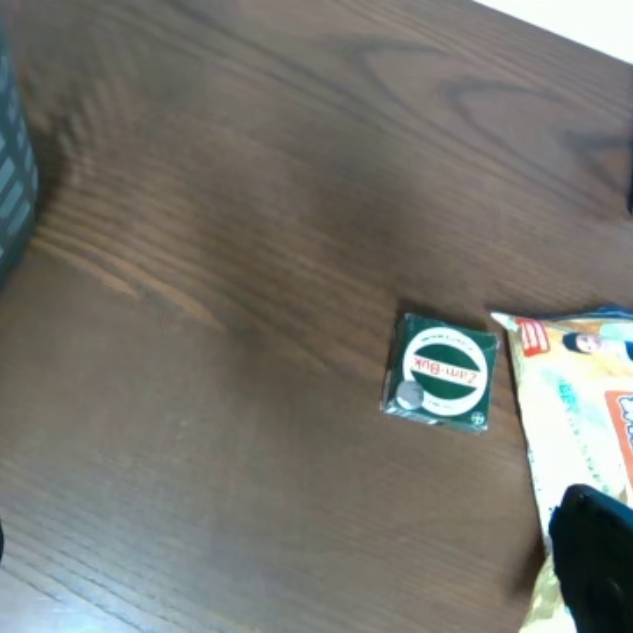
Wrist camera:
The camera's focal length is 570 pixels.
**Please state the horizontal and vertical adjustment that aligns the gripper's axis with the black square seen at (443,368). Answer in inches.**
To line the gripper up with the black square seen at (443,368) in its own frame, it should move 4.2 inches to the right and 4.5 inches down.

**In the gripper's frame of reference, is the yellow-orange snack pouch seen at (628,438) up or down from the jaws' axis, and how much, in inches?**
The up/down move of the end effector in its own frame that lines it up with the yellow-orange snack pouch seen at (628,438) is 5.5 inches down.

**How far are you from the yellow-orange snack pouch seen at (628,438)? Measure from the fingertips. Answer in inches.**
From the fingertips, the distance to the yellow-orange snack pouch seen at (628,438) comes to 12.6 inches.

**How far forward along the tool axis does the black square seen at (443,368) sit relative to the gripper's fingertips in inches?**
Measured along the approach axis, the fingertips are short of the black square seen at (443,368) by 9.3 inches.

